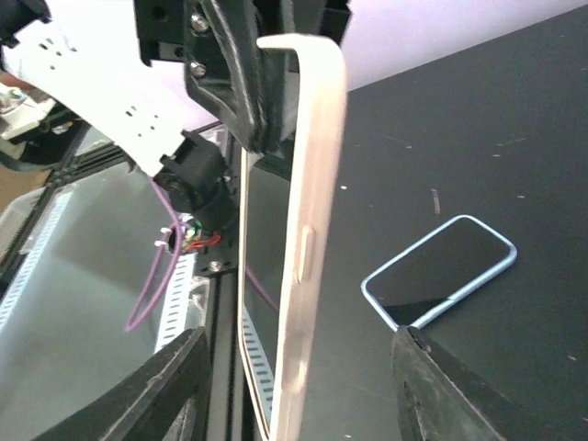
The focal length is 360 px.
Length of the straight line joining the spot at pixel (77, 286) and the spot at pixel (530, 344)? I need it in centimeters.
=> 64.6 cm.
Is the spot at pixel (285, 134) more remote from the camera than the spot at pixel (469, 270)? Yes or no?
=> No.
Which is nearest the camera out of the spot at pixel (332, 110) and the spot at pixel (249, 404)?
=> The spot at pixel (332, 110).
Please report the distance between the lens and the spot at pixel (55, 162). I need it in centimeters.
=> 140.6 cm.
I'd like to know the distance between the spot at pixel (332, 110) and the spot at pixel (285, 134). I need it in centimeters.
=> 4.2 cm.
